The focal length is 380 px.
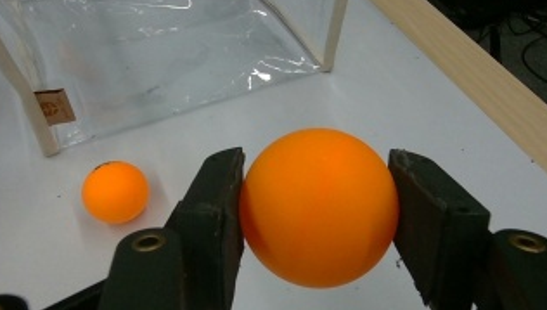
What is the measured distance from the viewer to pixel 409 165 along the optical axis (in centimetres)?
9.1

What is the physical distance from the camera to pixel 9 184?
266mm

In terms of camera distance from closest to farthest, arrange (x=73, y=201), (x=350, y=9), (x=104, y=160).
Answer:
1. (x=73, y=201)
2. (x=104, y=160)
3. (x=350, y=9)

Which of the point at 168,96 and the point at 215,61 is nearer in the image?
the point at 168,96

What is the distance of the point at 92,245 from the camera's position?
0.245 meters

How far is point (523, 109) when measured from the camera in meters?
0.368

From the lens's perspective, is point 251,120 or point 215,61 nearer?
point 251,120

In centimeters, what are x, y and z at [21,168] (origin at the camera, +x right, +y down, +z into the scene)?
(-18.1, 1.0, 27.4)

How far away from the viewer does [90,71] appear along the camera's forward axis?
0.333 m

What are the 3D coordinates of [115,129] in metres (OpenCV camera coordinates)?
(-0.125, -0.020, 0.300)

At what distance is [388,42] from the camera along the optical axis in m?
0.386

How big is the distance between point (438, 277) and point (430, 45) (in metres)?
0.401

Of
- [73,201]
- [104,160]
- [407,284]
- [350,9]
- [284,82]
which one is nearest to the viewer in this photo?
[407,284]

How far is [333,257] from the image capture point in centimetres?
8.3

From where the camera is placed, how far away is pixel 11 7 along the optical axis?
1.191 feet

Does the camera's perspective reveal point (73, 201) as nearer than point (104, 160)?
Yes

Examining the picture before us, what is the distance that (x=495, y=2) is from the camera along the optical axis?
1.407 metres

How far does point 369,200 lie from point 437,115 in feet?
0.916

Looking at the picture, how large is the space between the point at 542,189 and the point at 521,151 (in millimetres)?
38

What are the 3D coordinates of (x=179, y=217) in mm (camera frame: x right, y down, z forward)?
(-18, 12, 74)

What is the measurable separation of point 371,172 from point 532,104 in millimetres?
378

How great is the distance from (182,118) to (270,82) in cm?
8.6

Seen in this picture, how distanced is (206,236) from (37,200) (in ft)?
0.786
